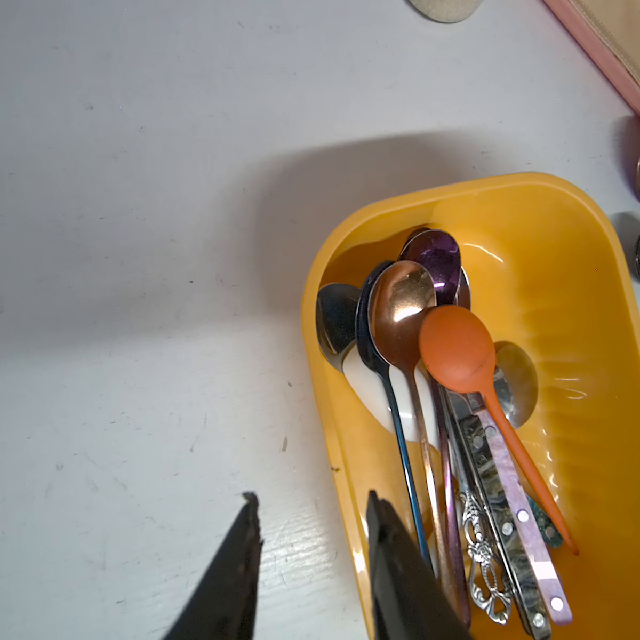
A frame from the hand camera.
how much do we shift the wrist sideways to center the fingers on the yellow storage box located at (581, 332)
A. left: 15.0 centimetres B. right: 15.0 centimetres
B
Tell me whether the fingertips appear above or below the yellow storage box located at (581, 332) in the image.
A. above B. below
B
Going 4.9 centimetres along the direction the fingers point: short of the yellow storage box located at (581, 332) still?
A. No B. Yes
B
